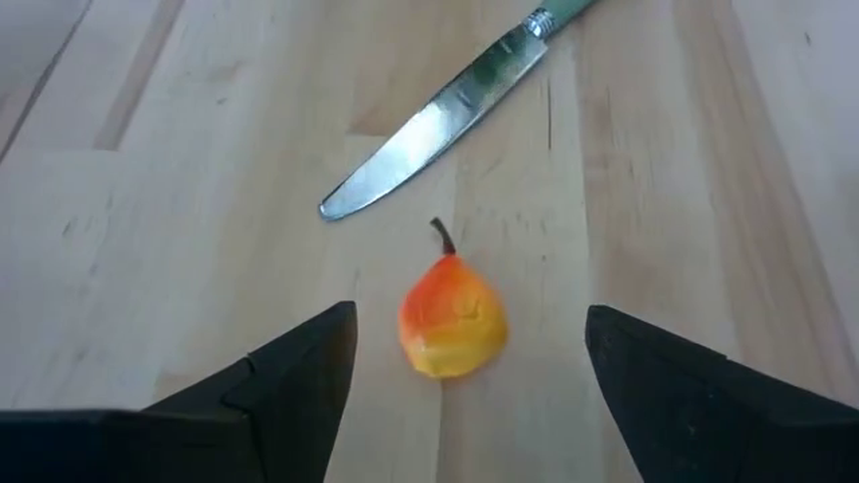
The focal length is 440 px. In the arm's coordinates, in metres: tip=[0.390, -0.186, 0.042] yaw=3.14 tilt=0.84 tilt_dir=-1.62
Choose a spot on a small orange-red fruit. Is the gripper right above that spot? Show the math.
Small orange-red fruit: pixel (451, 318)
Where the gripper would land: (472, 323)
Offset right in the image ≈ -0.005 m
Offset up in the image ≈ 0.001 m
Image right, in the arm's axes = (cos(yaw), sin(yaw)) = (cos(3.14), sin(3.14)) = (-1.000, 0.002)
Image up, in the arm's axes = (-sin(yaw), cos(yaw)) = (-0.002, -1.000)
Move = offset right × image right + offset up × image up = -0.005 × (-1.000, 0.002) + 0.001 × (-0.002, -1.000) = (0.005, -0.001) m
New position = tip + move = (0.390, -0.186) + (0.005, -0.001) = (0.395, -0.187) m
Length of the move = √(0.005² + (-0.001)²) = 0.005 m
Lined up (within 0.02 m)? 0.005 < 0.02, so yes
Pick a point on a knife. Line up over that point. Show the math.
Knife: pixel (436, 124)
Where the gripper would land: (472, 323)
Offset right in the image ≈ -0.008 m
Offset up in the image ≈ 0.084 m
Image right, in the arm's axes = (cos(yaw), sin(yaw)) = (cos(3.14), sin(3.14)) = (-1.000, 0.002)
Image up, in the arm's axes = (-sin(yaw), cos(yaw)) = (-0.002, -1.000)
Move = offset right × image right + offset up × image up = -0.008 × (-1.000, 0.002) + 0.084 × (-0.002, -1.000) = (0.008, -0.084) m
New position = tip + move = (0.390, -0.186) + (0.008, -0.084) = (0.398, -0.270) m
Length of the move = √(0.008² + (-0.084)²) = 0.084 m
Already lined up (within 0.02 m)? 0.084 ≥ 0.02, so no
